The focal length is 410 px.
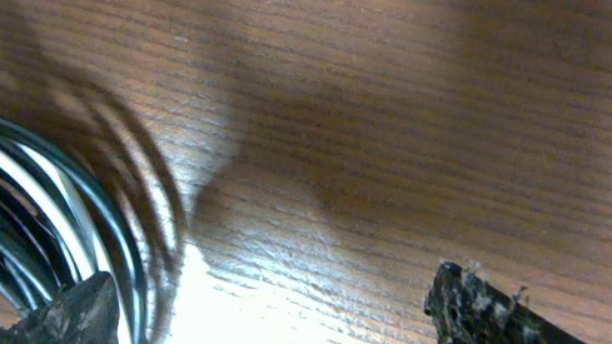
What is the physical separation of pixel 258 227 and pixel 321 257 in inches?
0.83

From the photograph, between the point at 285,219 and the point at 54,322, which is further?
the point at 285,219

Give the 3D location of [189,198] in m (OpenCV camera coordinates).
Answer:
(-0.037, 0.008, 0.126)

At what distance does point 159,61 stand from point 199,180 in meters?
0.039

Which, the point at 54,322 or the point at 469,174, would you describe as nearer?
the point at 54,322

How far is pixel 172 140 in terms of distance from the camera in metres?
0.124

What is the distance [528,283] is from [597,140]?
4.4 centimetres

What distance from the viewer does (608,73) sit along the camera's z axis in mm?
118

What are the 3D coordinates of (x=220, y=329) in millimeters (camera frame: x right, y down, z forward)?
(-28, 51, 129)

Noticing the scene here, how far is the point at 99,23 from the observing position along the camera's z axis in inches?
4.76

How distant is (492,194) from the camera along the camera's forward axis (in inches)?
4.81

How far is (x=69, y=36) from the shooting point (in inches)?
4.79

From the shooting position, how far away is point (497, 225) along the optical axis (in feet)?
0.404

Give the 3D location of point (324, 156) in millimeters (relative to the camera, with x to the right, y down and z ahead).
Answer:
(5, -5, 123)

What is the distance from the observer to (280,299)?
0.128 m

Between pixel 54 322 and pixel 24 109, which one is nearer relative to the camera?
pixel 54 322

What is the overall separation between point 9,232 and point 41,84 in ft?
0.157

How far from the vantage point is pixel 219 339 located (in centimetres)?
13.0

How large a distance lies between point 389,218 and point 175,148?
0.069 meters

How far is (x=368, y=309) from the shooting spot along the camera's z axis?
12.7cm

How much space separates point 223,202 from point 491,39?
9.0 centimetres
